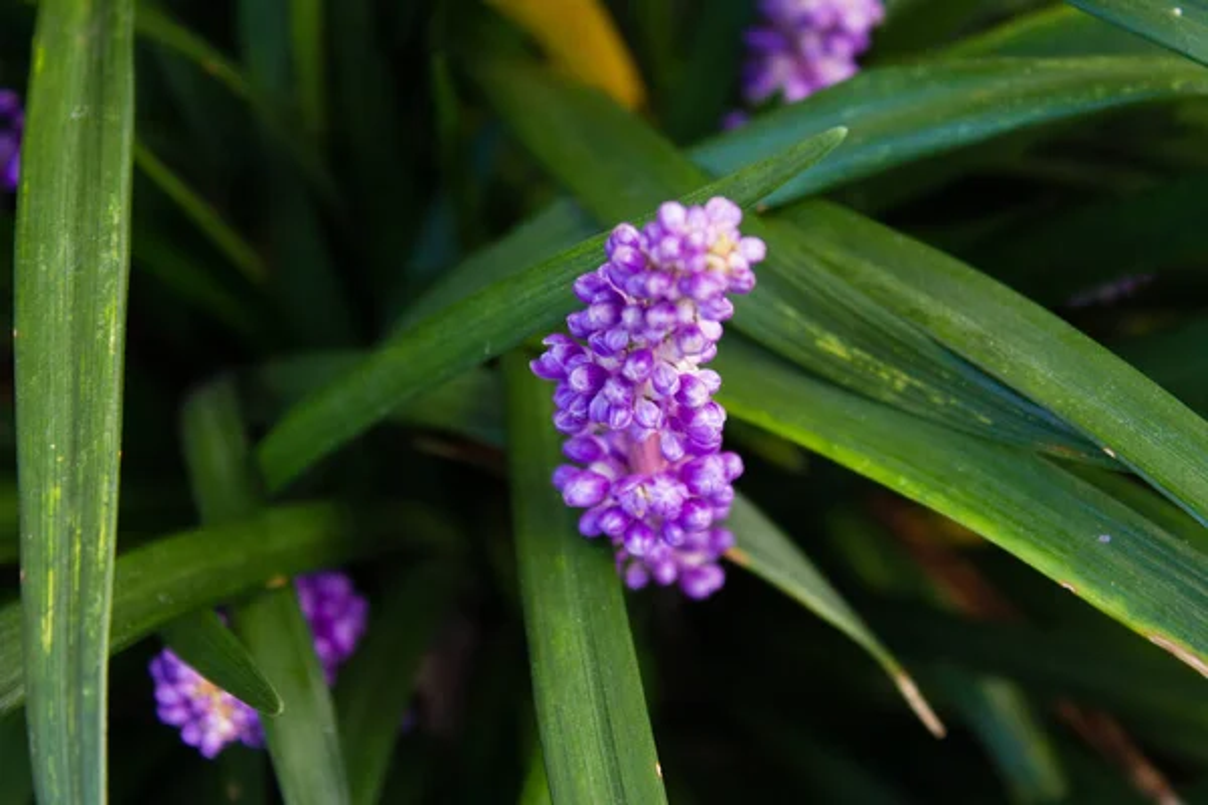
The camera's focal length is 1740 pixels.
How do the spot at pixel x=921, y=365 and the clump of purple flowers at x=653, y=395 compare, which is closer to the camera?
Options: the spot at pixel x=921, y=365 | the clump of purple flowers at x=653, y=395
the clump of purple flowers at x=653, y=395
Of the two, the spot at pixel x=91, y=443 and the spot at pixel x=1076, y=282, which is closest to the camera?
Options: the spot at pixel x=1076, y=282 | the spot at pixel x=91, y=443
the spot at pixel x=91, y=443
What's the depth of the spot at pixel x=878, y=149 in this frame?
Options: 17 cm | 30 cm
30 cm
